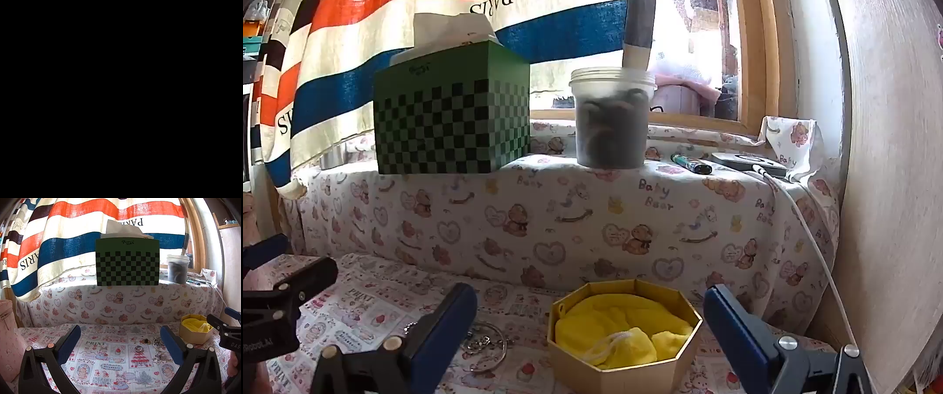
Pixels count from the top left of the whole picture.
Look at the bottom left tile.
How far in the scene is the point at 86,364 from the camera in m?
0.150

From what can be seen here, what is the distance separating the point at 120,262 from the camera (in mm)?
229

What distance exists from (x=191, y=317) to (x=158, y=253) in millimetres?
255

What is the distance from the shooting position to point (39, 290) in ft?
0.659

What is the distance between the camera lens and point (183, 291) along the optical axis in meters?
0.271

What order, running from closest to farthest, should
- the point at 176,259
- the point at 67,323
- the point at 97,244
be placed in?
1. the point at 97,244
2. the point at 176,259
3. the point at 67,323

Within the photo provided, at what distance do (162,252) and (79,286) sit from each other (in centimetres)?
32.7

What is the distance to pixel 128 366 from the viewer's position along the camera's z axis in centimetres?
15.1

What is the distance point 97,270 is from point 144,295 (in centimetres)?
15.6

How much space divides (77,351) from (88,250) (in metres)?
0.272

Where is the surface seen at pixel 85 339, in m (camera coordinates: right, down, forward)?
(-0.098, 0.121, 0.226)

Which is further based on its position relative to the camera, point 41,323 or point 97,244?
point 41,323

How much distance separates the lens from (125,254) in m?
0.222

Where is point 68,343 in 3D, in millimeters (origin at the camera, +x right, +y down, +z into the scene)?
(-50, 46, 72)

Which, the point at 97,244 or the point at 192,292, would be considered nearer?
the point at 97,244

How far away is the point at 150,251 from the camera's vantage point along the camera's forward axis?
0.715ft

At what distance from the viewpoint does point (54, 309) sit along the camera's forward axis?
29.3cm

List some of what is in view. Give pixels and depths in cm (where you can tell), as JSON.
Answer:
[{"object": "dark-stone gold ring", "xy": [145, 341]}, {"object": "plastic jar", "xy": [178, 269], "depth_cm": 27.4}, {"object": "octagonal gold box", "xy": [195, 331]}, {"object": "silver bangle", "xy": [157, 342]}, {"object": "pink bag", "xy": [6, 333]}, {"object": "striped curtain", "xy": [75, 235], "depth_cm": 21.4}]
